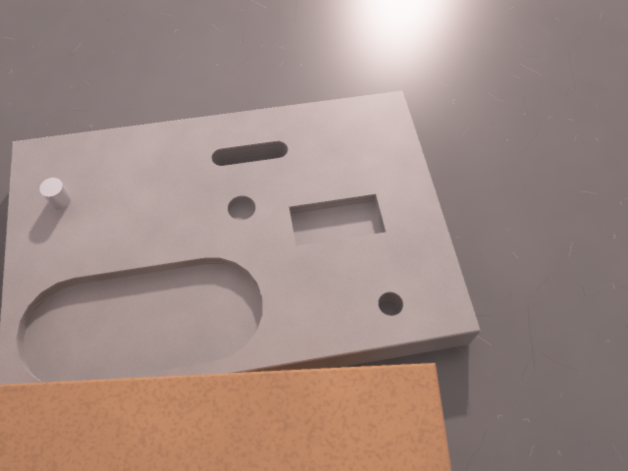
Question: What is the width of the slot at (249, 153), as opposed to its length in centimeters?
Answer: 1.0

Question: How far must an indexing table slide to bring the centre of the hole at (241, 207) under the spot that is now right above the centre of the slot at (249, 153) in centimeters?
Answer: 3.0

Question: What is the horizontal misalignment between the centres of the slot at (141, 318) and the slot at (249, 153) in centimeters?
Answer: 9.2

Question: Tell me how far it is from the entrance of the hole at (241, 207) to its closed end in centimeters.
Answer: 0.6

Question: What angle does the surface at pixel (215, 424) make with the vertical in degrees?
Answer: 90

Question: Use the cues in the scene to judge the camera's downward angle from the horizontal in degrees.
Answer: 63

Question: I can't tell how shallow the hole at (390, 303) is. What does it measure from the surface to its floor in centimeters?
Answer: 1.2

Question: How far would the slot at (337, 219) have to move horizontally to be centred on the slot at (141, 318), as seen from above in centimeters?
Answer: 9.3

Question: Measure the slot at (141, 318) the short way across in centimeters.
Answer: 4.6

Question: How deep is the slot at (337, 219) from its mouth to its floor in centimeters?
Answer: 0.7

